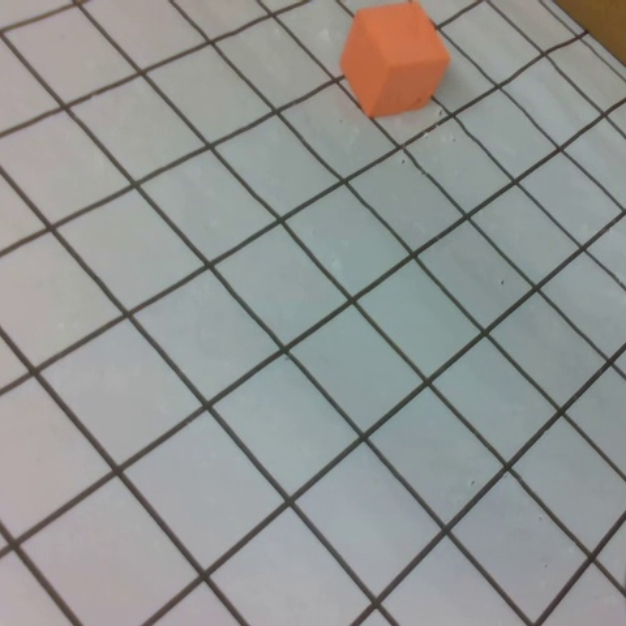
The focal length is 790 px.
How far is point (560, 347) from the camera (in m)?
0.366
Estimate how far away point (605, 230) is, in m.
0.408
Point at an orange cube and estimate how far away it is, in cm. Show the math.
Pixel: (394, 61)
Edges: (348, 79), (437, 35)
Size in pixels = √((437 − 348)² + (79 − 35)²) = 99 px
True size ≈ 4.8 cm
Distance = focal length × true size ÷ size in pixels = 790 × 4.8 ÷ 99 = 38.3 cm
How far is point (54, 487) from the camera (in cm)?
27.4
